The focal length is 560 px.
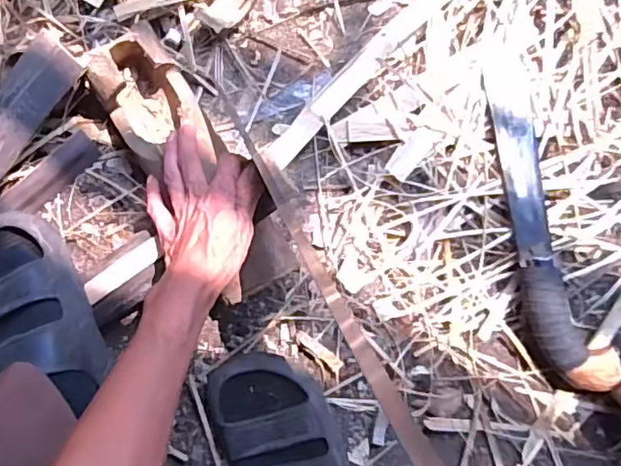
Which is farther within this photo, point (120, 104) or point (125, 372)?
point (120, 104)

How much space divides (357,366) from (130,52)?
0.396 m

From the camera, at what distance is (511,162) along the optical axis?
23.06 inches

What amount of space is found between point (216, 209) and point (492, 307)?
30.7 centimetres

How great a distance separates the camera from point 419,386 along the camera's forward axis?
2.005 ft

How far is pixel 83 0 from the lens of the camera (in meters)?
0.564

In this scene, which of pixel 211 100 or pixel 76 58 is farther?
pixel 211 100

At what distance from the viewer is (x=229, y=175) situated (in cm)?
47.8

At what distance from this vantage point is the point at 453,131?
57.7cm

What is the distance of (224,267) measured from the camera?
0.434m

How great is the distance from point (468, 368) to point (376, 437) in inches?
4.48

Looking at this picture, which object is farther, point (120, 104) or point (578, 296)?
point (578, 296)

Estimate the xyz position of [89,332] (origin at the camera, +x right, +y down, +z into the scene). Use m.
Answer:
(-0.207, 0.093, 0.510)

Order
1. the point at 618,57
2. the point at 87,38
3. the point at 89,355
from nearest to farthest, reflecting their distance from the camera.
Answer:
1. the point at 89,355
2. the point at 87,38
3. the point at 618,57

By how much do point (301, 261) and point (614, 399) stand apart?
12.29 inches

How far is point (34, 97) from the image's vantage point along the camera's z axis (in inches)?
19.76

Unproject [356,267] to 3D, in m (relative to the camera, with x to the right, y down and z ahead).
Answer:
(0.041, 0.032, 0.594)

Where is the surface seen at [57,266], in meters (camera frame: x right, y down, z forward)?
(-0.226, 0.030, 0.476)

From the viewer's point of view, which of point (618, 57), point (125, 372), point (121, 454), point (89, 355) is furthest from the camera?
point (618, 57)

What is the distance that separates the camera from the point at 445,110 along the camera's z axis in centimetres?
57.4

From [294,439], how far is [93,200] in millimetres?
303

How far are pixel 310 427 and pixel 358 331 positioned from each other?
102mm

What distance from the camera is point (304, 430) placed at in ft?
1.802
